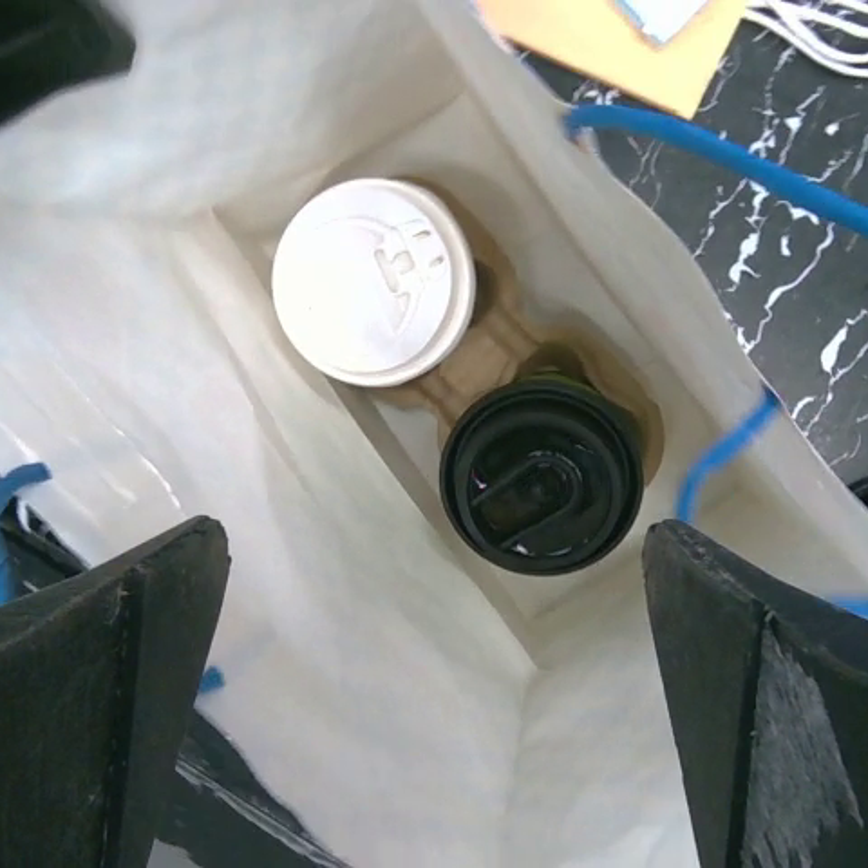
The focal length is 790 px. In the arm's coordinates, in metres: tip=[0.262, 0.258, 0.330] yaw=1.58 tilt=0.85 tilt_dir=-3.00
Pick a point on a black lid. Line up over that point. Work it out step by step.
Black lid: pixel (541, 483)
Going straight down, the gripper lands at: (514, 467)
Gap right in the image ≈ 0.012 m
Gap up in the image ≈ -0.007 m
Image right, in the arm's axes = (cos(yaw), sin(yaw)) = (cos(1.58), sin(1.58)) = (-0.009, 1.000)
Image up, in the arm's axes = (-sin(yaw), cos(yaw)) = (-1.000, -0.009)
Move = gap right · image right + gap up · image up = 0.012 · (-0.009, 1.000) + (-0.007) · (-1.000, -0.009) = (0.007, 0.012) m
Target = tip + move = (0.262, 0.258) + (0.007, 0.012) = (0.269, 0.270) m
Length of the move = √(0.007² + 0.012²) = 0.014 m
Lined up before the move (within 0.02 m)? 0.014 < 0.02, so yes
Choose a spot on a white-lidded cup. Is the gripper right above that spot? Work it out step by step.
White-lidded cup: pixel (371, 257)
Going straight down, the gripper lands at: (514, 467)
Gap right in the image ≈ -0.061 m
Gap up in the image ≈ 0.092 m
Image right, in the arm's axes = (cos(yaw), sin(yaw)) = (cos(1.58), sin(1.58)) = (-0.009, 1.000)
Image up, in the arm's axes = (-sin(yaw), cos(yaw)) = (-1.000, -0.009)
Move = gap right · image right + gap up · image up = -0.061 · (-0.009, 1.000) + 0.092 · (-1.000, -0.009) = (-0.091, -0.062) m
Target = tip + move = (0.262, 0.258) + (-0.091, -0.062) = (0.171, 0.196) m
Length of the move = √((-0.091)² + (-0.062)²) = 0.110 m
Lined up (within 0.02 m)? 0.110 ≥ 0.02, so no
